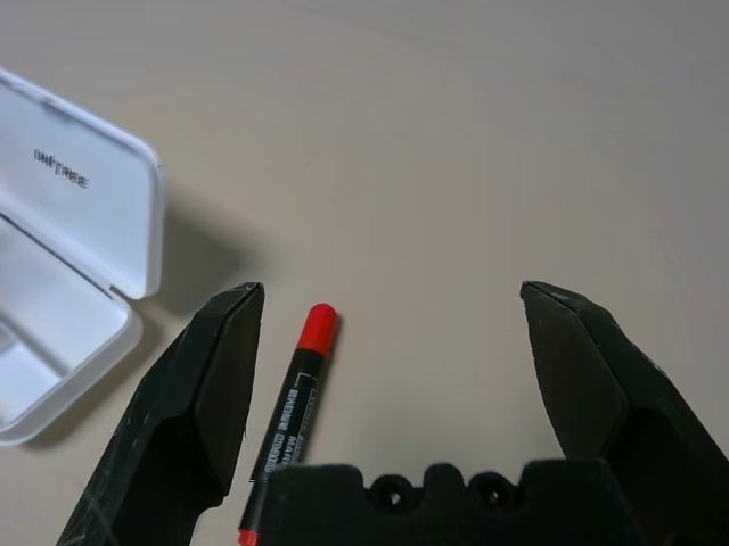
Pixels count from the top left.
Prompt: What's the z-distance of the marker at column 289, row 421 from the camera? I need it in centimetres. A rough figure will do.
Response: 22cm

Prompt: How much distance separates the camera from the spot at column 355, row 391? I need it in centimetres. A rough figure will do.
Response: 23cm

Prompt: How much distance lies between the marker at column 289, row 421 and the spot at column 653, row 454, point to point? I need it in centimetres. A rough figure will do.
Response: 17cm

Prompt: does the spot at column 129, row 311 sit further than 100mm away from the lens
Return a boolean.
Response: True

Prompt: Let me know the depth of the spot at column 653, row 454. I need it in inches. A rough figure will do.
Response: 3in

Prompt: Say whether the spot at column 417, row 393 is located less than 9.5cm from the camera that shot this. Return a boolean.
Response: False

